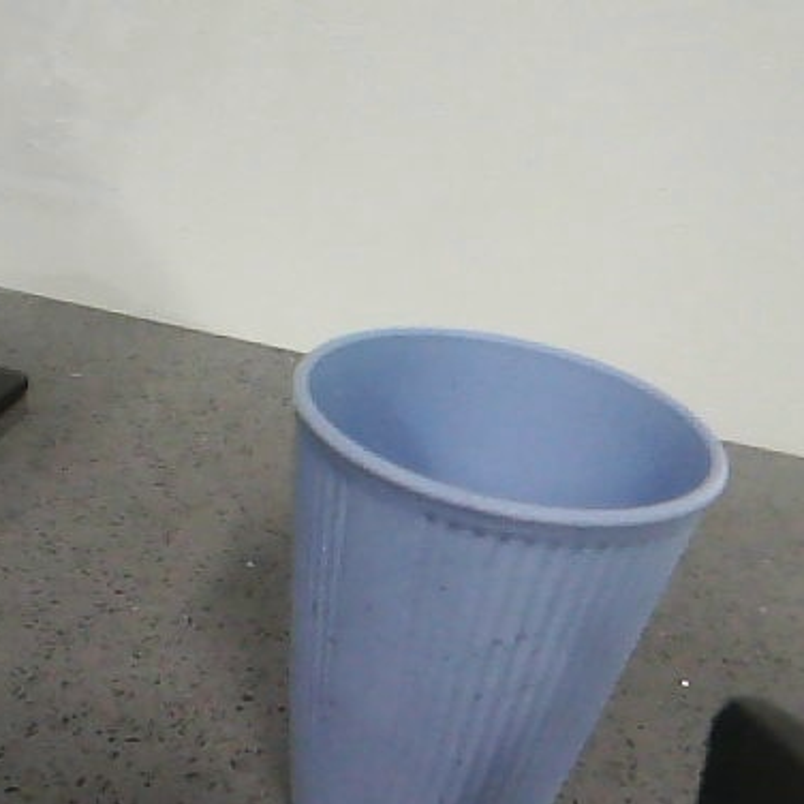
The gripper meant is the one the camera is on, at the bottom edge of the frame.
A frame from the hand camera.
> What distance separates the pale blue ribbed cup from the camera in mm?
Roughly 167 millimeters
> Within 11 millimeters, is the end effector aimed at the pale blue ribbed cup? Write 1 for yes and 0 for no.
0
